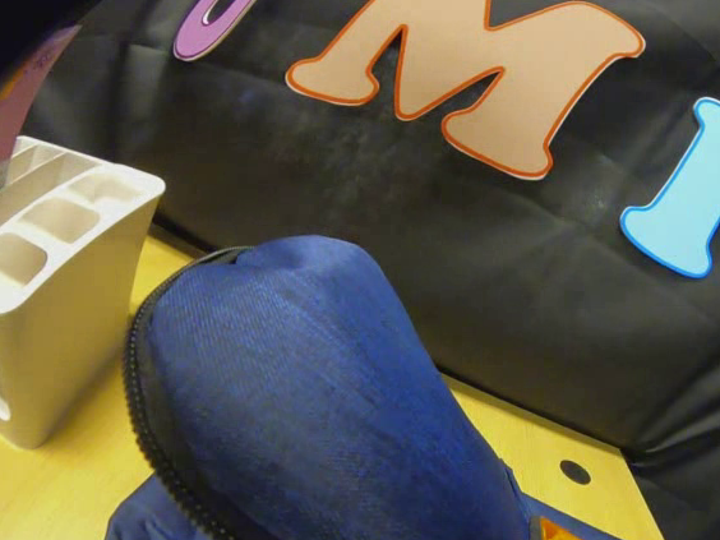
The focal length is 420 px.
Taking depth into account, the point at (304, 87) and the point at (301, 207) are 18 centimeters apart.
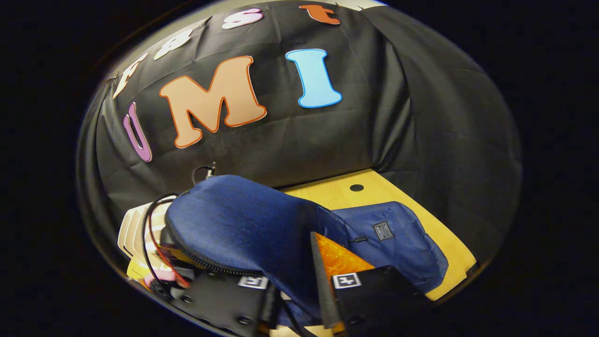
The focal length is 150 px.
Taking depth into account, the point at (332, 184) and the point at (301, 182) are 13 centimeters apart.
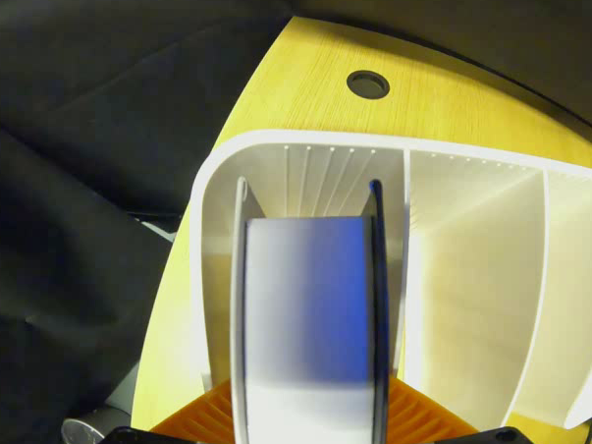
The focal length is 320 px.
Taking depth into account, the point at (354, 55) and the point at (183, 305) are 45 centimeters apart.
